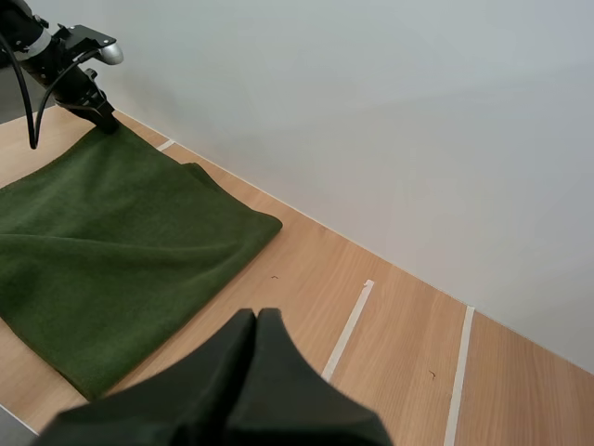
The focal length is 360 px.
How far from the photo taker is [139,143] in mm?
634

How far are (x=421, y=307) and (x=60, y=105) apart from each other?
631 millimetres

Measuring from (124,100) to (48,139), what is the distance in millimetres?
152

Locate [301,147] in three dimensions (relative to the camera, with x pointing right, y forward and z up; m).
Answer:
(0.000, 0.560, 0.123)

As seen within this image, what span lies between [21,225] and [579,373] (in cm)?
83.7

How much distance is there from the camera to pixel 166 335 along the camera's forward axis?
42.5 cm

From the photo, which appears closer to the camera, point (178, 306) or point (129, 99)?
point (178, 306)

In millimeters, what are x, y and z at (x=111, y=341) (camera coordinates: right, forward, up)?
(-214, 403, -130)

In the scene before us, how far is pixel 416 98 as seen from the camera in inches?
17.35

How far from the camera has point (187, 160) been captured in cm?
65.9

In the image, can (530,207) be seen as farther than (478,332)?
No

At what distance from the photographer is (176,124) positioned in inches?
25.89

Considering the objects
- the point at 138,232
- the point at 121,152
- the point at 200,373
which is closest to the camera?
the point at 200,373

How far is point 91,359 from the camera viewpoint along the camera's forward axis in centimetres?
38.6

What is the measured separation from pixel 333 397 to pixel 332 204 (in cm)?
54.1

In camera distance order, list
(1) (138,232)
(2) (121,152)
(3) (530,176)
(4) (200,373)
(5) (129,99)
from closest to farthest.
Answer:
(4) (200,373), (3) (530,176), (1) (138,232), (2) (121,152), (5) (129,99)

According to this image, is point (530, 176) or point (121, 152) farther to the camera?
point (121, 152)

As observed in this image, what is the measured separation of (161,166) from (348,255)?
348 mm

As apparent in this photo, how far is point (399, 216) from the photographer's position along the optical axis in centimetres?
55.2

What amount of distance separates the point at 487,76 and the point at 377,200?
22.2cm

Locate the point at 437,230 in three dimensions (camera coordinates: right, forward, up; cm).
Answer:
(20.4, 53.4, -0.7)

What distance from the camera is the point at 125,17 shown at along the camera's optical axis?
570mm

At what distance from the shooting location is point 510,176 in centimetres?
44.1
